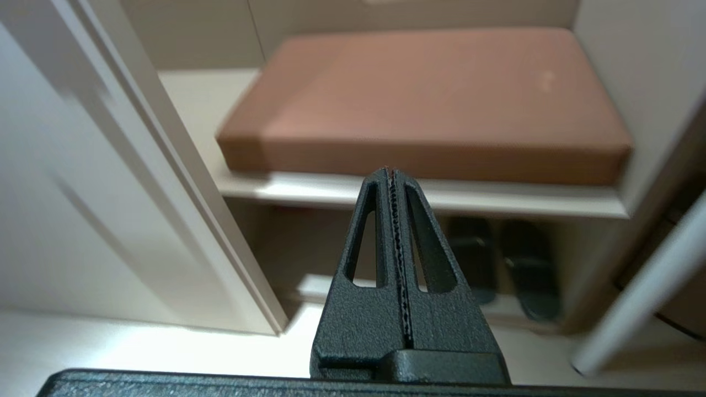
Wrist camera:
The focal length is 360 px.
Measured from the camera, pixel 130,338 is 91.5 cm away.
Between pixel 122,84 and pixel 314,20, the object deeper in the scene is pixel 314,20.
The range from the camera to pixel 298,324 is 90.2 cm.
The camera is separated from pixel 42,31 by 38.4 cm.
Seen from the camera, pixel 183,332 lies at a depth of 91.3 cm.
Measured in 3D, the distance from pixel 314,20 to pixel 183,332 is 86.1 cm.
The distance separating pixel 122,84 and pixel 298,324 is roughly 67.4 cm.
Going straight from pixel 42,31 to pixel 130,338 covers 79.5 cm.
